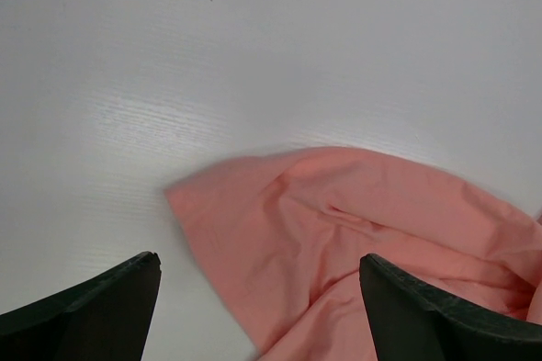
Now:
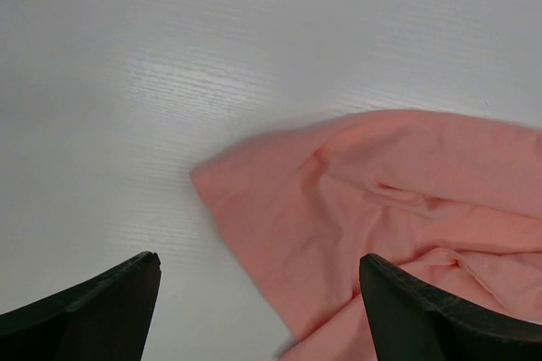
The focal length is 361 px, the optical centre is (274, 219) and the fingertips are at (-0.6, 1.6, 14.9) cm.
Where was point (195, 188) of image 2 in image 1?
[168, 205]
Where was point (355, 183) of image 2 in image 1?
[310, 205]
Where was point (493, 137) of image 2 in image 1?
[428, 179]
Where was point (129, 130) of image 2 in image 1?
[101, 158]
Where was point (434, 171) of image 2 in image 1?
[377, 199]
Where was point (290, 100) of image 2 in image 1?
[252, 133]
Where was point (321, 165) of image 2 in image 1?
[282, 188]
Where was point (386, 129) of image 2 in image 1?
[339, 163]
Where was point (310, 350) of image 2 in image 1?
out of view
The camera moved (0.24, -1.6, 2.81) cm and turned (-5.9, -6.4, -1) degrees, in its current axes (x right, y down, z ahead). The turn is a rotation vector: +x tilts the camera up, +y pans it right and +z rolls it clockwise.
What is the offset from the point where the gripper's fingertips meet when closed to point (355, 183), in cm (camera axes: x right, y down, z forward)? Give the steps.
Match in image 1: (310, 205)
Lens distortion: small
Without the rotation = (310, 205) rotated by (5.9, 6.4, 1) degrees = (353, 168)
Disparity in y = 168 − 183 = -15 px
Pixels from centre = 168 − 219 = -51 px
Depth = (focal length × move down − pixels from centre × move ahead) / disparity = (361 × (-1.6) − (-51) × 2.81) / (-15) = (-577.6 − (-143.31)) / (-15) = -434.29 / (-15) = 29.0 cm
Right of the camera = (x − centre x) × depth / focal length = (355 − 274) × 29.0 / 361 = 6.5 cm
Down from the camera = (y − centre y) × depth / focal length = (183 − 219) × 29.0 / 361 = -2.9 cm
Offset = (right, down, depth) − fingertips = (6.5, -2.9, 29.0) − (-0.6, 1.6, 14.9) = (7.1, -4.5, 14.1) cm
Between the fingers? no
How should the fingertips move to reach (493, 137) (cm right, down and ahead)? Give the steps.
Match in image 1: (428, 179)
Lens distortion: too large to triangulate
Depth ≈ 30.6 cm
Right of the camera ≈ 18.8 cm
Down from the camera ≈ -7.0 cm
Offset = (right, down, depth) − fingertips = (18.8, -7.0, 30.6) − (-0.6, 1.6, 14.9) = (19.4, -8.6, 15.7) cm
Between the fingers? no
